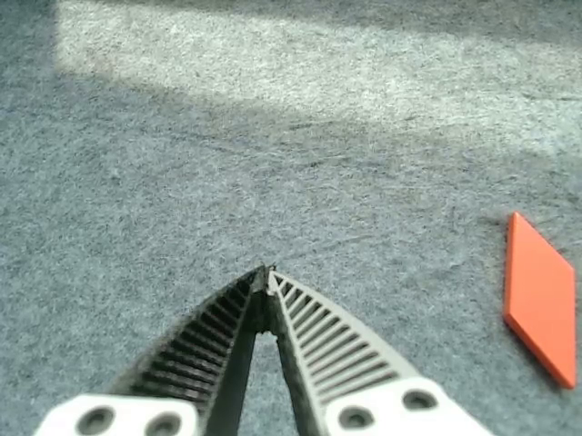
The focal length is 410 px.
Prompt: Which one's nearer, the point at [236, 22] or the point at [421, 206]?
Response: point at [421, 206]

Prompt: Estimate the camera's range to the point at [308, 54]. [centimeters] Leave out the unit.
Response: 24.9

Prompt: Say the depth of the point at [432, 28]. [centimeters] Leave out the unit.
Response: 24.7

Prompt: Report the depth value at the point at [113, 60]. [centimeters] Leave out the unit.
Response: 26.2

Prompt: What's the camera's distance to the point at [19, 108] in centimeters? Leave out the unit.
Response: 25.2

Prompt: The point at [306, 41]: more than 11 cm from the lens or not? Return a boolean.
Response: True

